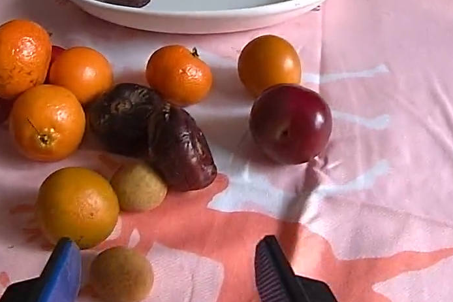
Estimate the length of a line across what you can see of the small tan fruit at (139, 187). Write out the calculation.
Physical size ≈ 2.2 cm
Edges: (130, 162), (148, 209)
Size in the image = √((148 − 130)² + (209 − 162)²) = 50 px
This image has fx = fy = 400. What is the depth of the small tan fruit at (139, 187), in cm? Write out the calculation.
Depth = focal length × physical size / size in the image = 400 × 2.2 / 50 = 17.6 cm
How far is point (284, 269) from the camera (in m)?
0.098
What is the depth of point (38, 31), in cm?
20.5
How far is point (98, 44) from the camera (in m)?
0.283
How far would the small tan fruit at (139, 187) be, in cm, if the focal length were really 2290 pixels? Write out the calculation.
Depth = focal length × physical size / size in the image = 2290 × 2.2 / 50 = 100.8 cm
